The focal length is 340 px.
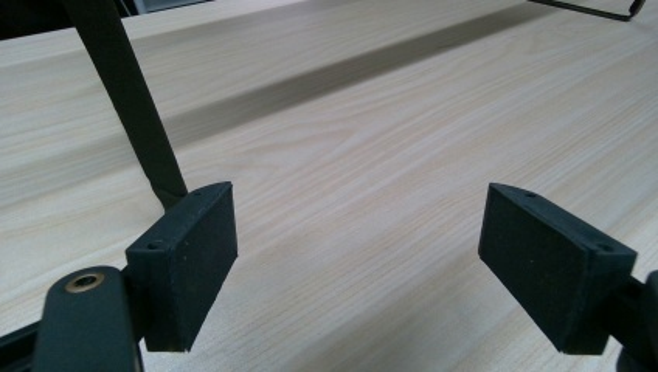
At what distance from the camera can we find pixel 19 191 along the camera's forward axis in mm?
153

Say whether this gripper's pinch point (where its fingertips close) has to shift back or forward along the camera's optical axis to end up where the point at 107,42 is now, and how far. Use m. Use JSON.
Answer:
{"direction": "back", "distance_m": 0.028}

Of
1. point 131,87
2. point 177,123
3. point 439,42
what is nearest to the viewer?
point 131,87

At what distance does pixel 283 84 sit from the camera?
21.9 cm

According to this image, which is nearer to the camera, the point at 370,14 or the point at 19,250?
the point at 19,250

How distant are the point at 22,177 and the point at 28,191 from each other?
0.01m

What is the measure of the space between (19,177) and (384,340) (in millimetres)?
183

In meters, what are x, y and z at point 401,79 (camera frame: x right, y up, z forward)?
(0.048, 0.069, 0.220)

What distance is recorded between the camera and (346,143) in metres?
0.17

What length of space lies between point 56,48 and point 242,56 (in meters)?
0.17

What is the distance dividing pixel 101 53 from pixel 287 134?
100mm

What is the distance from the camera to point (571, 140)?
172 millimetres

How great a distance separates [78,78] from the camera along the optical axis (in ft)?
0.79

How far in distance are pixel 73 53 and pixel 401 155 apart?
28.7 cm

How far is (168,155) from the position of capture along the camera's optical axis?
11.1 cm

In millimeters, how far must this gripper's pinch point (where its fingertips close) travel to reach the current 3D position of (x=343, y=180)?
41

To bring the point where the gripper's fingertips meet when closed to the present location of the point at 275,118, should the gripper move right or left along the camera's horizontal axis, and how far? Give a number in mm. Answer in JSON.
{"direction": "left", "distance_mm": 40}

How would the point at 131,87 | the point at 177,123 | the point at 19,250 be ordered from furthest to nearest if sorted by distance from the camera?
1. the point at 177,123
2. the point at 19,250
3. the point at 131,87

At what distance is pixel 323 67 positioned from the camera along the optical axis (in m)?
0.23

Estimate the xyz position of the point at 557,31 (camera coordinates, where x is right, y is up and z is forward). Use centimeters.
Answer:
(19.4, 13.0, 28.1)

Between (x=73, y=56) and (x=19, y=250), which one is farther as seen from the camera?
(x=73, y=56)

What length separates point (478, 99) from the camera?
200 millimetres

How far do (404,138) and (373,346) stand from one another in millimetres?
106

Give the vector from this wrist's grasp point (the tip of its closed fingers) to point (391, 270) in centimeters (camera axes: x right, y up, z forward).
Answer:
(1.2, -2.3, 0.6)

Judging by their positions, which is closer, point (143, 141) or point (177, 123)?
point (143, 141)

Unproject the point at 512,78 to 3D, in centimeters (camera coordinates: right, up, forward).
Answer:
(12.2, 7.1, 22.0)

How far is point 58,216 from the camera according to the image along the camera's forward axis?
141 mm
